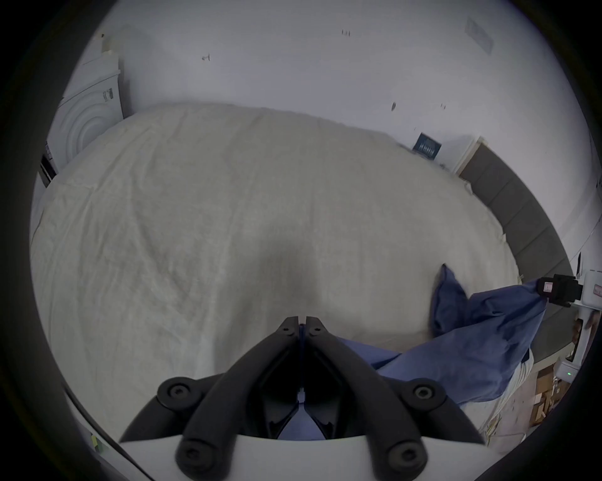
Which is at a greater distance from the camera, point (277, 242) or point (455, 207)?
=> point (455, 207)
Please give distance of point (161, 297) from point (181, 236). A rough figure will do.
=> about 3 inches
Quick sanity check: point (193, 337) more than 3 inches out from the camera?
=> yes
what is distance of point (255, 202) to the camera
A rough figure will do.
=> about 11 inches
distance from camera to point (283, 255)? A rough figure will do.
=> about 9 inches
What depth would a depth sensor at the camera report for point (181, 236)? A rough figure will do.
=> about 8 inches
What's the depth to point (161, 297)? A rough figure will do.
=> about 6 inches
